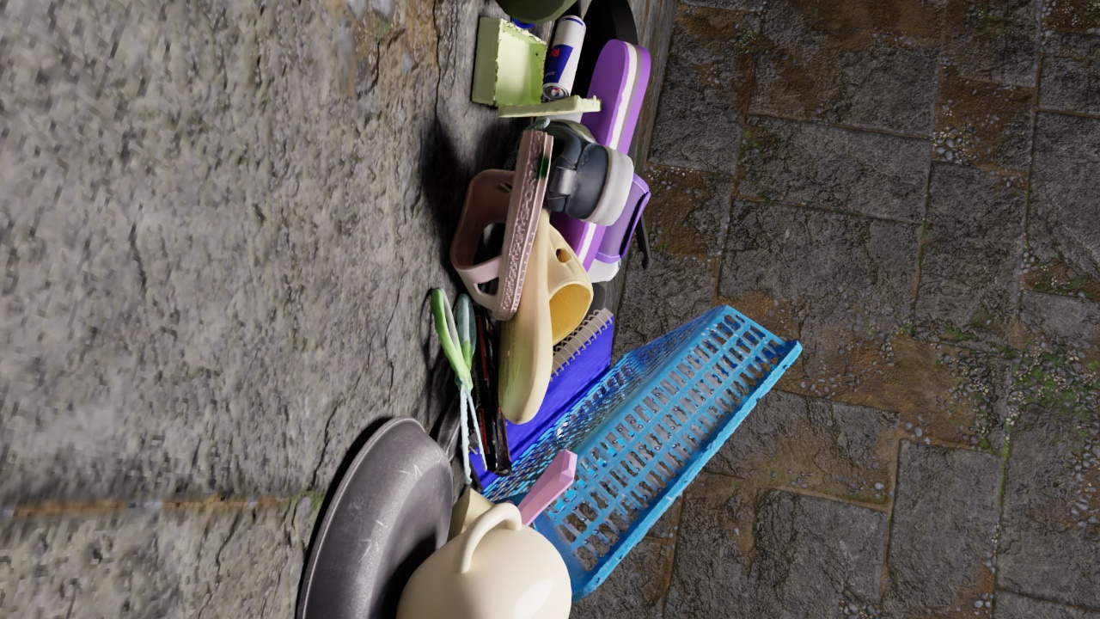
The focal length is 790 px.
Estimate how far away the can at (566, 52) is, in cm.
87.6
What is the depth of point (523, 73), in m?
0.646
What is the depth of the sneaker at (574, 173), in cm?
74.7
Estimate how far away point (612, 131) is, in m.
0.785
